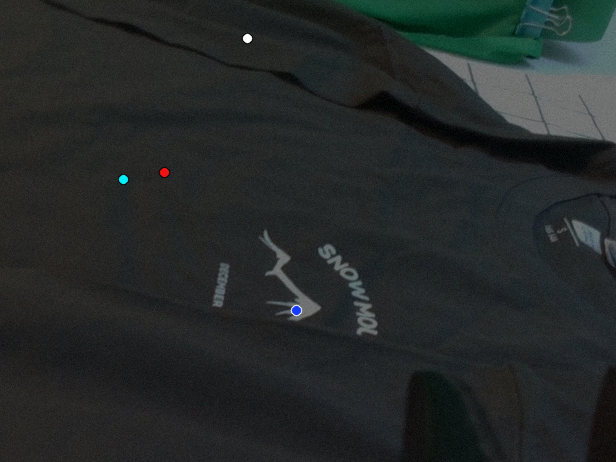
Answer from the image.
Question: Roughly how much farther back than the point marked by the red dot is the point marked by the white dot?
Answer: approximately 15.4 cm

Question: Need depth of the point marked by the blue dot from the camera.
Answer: approximately 34.7 cm

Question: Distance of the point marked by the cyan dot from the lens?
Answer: approximately 38.3 cm

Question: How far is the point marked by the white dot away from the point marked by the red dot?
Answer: approximately 19.0 cm

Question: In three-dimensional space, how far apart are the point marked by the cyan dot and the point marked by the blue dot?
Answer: approximately 11.4 cm

